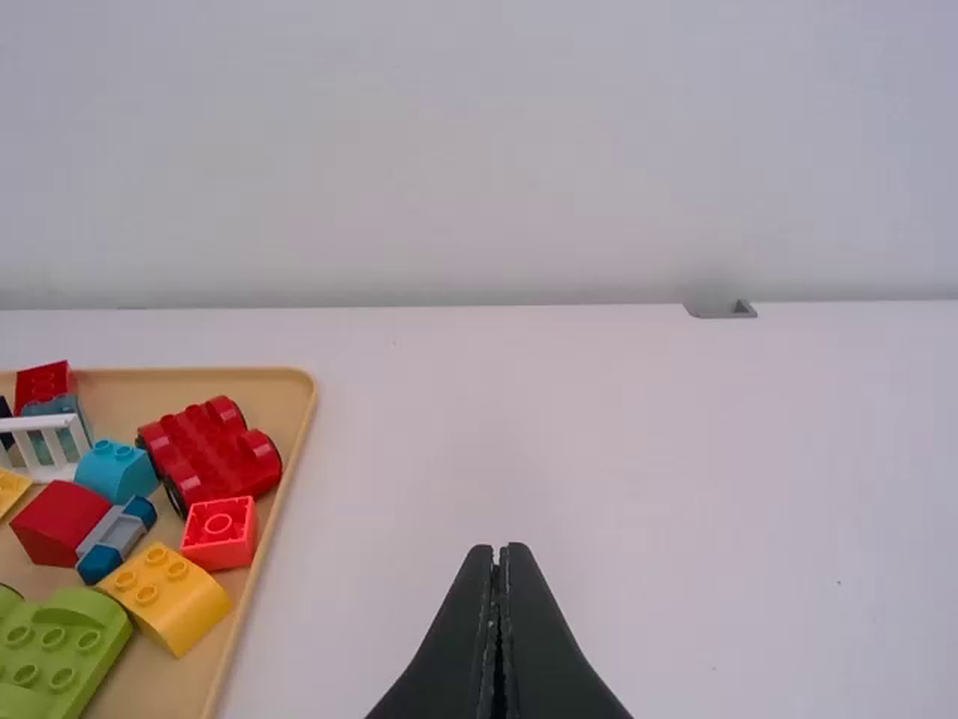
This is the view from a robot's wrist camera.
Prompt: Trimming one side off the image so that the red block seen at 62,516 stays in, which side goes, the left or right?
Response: Right.

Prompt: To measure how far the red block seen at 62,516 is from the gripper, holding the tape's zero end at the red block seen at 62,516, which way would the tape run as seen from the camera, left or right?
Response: Right.

